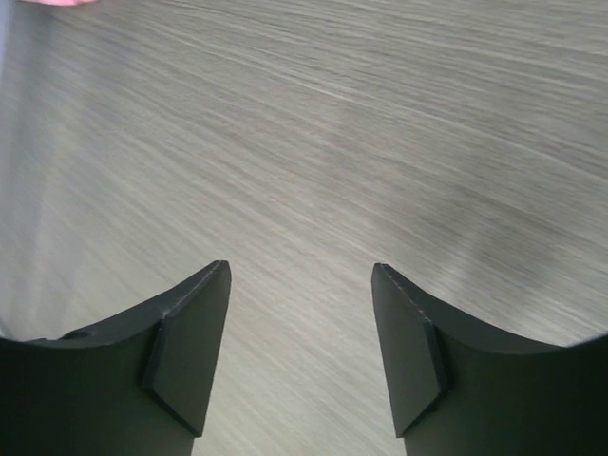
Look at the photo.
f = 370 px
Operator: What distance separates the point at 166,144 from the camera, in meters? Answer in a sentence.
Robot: Measured from the camera, the point at 166,144 is 0.366 meters away.
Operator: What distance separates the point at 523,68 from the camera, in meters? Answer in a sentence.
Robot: Measured from the camera, the point at 523,68 is 0.207 meters away.
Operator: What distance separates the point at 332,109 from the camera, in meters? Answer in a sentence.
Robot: Measured from the camera, the point at 332,109 is 0.270 meters away.
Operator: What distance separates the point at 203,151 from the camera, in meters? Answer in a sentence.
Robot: Measured from the camera, the point at 203,151 is 0.339 meters away.
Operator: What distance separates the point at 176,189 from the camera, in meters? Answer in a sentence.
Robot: Measured from the camera, the point at 176,189 is 0.360 meters away.
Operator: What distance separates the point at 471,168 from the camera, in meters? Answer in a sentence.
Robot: Measured from the camera, the point at 471,168 is 0.222 meters away.
